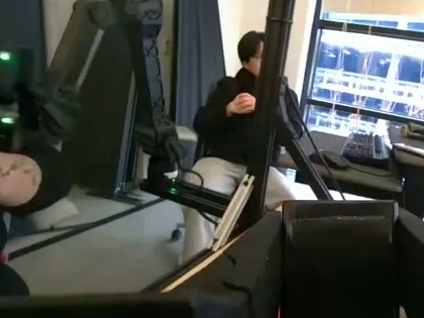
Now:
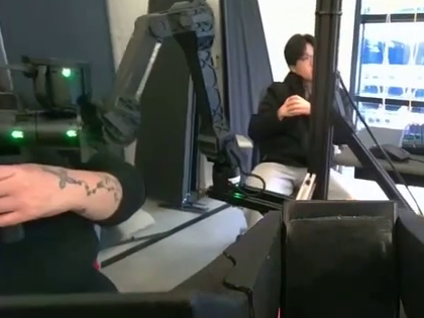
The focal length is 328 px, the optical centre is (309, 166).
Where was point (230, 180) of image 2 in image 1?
[166, 174]
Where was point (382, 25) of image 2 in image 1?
[338, 33]
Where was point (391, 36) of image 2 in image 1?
[346, 45]
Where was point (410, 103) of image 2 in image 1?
[358, 111]
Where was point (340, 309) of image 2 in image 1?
moved
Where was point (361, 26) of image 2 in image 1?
[319, 31]
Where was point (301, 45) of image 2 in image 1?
[255, 43]
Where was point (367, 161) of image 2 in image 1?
[305, 166]
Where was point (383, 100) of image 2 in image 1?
[333, 105]
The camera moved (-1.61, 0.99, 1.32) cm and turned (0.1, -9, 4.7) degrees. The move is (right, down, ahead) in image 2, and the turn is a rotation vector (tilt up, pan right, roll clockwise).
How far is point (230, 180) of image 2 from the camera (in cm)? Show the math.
In image 1: (166, 174)
Lens distortion: small
Corrected for the turn = (166, 174) rotated by (-0.1, 9, -4.7) degrees = (225, 183)
Parallax in x = 225 - 230 = -5 px, too small to triangulate
Depth ≈ 75.2 cm
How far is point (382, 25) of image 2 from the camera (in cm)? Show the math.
In image 1: (338, 33)
Lens distortion: small
Corrected for the turn = (338, 33) rotated by (-0.1, 9, -4.7) degrees = (380, 26)
Parallax in x = 380 - 382 = -2 px, too small to triangulate
Depth ≈ 323.2 cm
